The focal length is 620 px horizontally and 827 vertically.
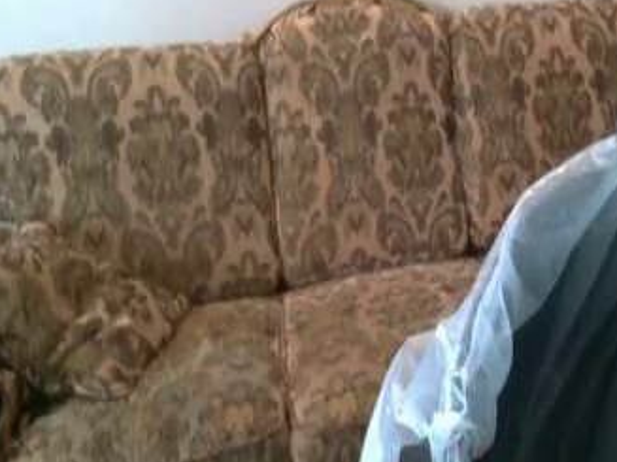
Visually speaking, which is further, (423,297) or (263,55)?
(263,55)

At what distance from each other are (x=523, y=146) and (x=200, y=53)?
35.56 inches

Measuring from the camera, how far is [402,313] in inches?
54.31

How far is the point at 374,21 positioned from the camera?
1.714 m

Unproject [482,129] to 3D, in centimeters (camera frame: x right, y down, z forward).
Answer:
(49.4, -22.0, 169.9)

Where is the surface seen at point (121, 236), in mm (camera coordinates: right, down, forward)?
(-464, 11, 1659)

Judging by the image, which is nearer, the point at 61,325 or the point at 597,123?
the point at 61,325

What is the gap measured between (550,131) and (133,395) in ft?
3.938

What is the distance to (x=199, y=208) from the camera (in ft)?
5.484

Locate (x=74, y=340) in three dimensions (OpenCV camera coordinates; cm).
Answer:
(-46.1, 16.6, 132.0)

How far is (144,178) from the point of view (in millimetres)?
1664

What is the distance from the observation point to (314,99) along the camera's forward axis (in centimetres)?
169.9

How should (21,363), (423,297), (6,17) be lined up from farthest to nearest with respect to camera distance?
(6,17) > (423,297) > (21,363)

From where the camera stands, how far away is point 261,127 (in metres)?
1.706

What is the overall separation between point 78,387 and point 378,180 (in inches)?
32.80

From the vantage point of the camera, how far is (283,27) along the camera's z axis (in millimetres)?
1741

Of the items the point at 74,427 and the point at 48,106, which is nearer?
the point at 74,427

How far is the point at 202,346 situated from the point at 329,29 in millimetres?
739

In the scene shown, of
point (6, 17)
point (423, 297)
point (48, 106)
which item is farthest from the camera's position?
point (6, 17)

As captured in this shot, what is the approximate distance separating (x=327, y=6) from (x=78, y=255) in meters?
0.823

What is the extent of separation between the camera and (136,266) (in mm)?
1659

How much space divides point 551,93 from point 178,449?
122.4 centimetres

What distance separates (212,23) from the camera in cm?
193.7
